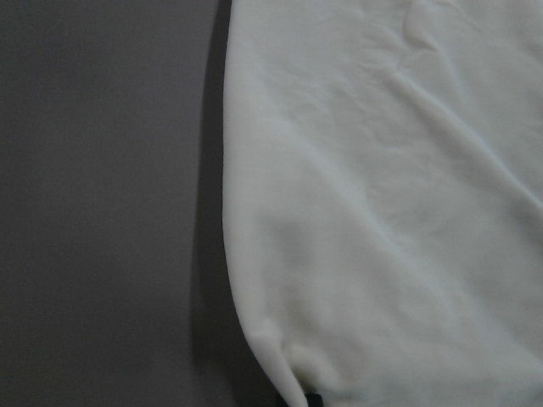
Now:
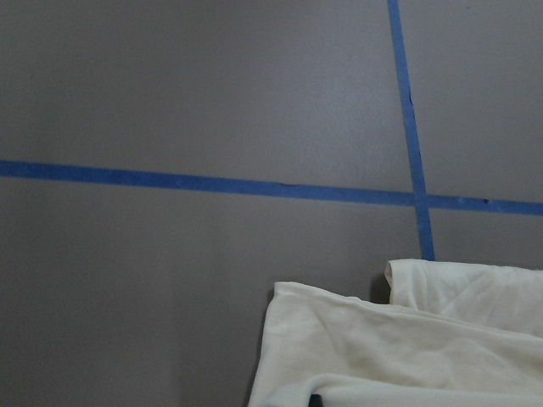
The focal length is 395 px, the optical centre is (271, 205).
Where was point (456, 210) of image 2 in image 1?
out of view
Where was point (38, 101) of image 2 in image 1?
out of view
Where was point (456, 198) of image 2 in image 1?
out of view
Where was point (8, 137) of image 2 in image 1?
out of view
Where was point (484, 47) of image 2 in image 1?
out of view
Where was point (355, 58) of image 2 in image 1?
out of view
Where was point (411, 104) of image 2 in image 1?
out of view
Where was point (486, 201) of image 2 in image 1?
out of view
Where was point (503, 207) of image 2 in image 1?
out of view
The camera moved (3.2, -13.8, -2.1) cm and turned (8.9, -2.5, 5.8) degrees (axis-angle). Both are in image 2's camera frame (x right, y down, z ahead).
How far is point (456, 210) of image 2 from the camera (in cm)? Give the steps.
Match in image 1: out of view, so can't triangulate
Estimated depth: about 28.1 cm
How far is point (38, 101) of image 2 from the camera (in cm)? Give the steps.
Match in image 1: out of view, so can't triangulate
Estimated depth: about 25.0 cm
